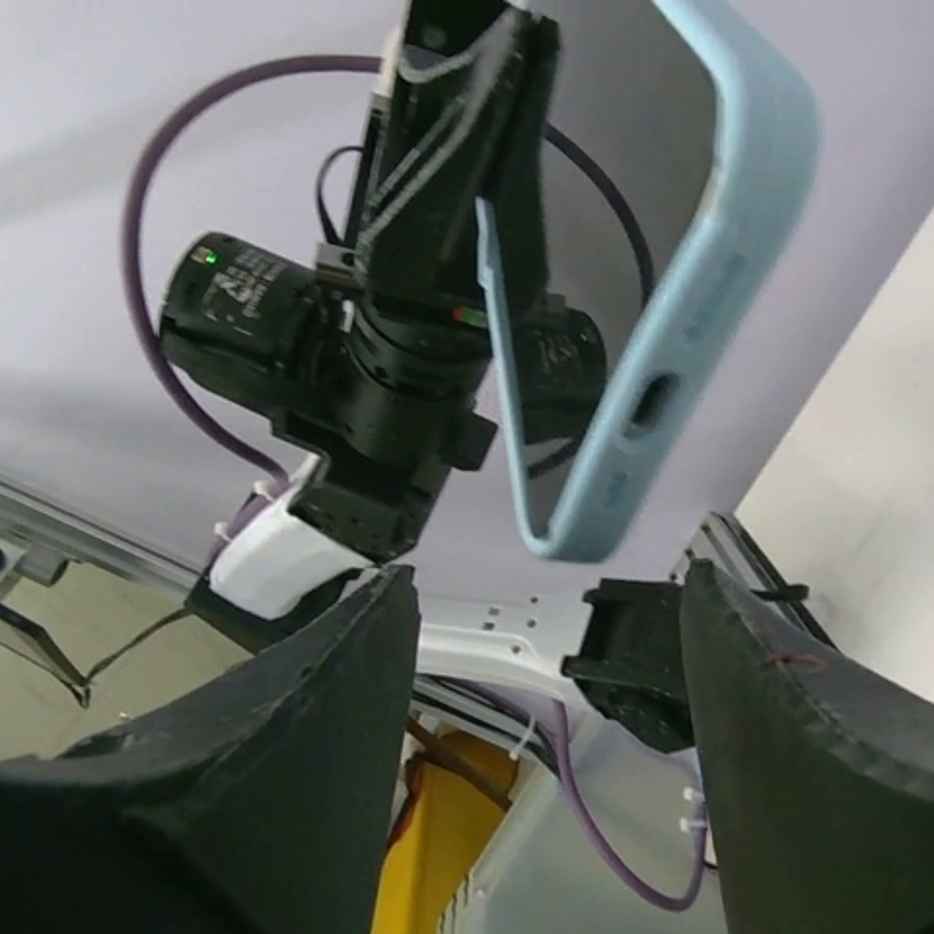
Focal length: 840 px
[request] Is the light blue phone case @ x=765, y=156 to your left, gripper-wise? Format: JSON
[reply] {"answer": false}
